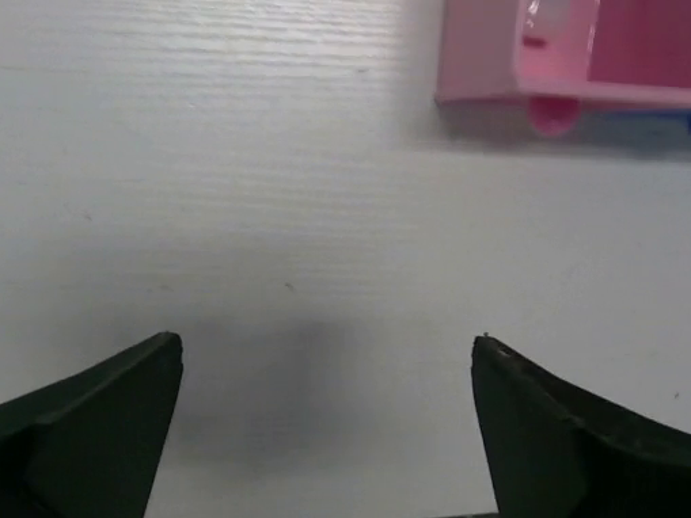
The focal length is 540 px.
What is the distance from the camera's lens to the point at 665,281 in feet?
0.917

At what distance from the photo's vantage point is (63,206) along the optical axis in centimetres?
21.8

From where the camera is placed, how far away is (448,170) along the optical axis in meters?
0.245

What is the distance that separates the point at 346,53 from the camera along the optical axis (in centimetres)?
22.6

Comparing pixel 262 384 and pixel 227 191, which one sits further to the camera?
pixel 262 384

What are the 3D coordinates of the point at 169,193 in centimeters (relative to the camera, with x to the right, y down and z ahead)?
(-7.4, -2.8, 22.5)

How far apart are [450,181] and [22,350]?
0.204 metres

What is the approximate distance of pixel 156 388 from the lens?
129 millimetres

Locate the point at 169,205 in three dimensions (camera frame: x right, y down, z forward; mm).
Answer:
(-74, -23, 226)

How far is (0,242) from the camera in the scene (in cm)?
21.6

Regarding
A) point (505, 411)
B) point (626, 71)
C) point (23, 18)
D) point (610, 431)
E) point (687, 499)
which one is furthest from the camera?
point (626, 71)

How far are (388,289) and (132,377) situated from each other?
0.153m

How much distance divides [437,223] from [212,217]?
0.102 meters

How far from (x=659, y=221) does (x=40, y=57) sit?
290mm

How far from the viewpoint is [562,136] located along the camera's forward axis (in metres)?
0.251

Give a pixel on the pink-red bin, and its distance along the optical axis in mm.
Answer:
(570, 86), 167 mm

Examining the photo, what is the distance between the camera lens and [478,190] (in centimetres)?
24.9

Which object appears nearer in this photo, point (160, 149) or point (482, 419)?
point (482, 419)
